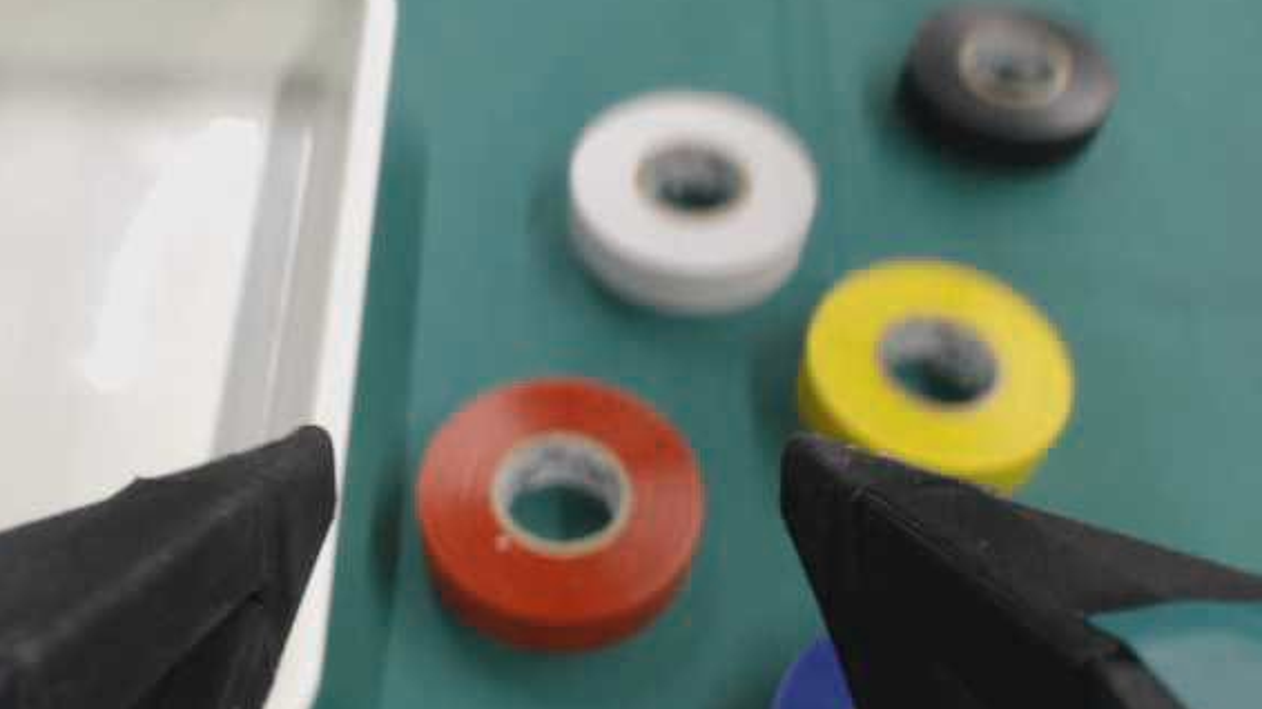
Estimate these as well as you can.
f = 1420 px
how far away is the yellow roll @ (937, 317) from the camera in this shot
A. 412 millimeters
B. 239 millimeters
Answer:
A
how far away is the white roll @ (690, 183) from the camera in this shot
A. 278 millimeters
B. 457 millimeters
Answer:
B
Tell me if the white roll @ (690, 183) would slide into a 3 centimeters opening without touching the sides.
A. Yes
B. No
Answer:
B
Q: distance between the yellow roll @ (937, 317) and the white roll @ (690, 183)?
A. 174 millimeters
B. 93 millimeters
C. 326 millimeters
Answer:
B
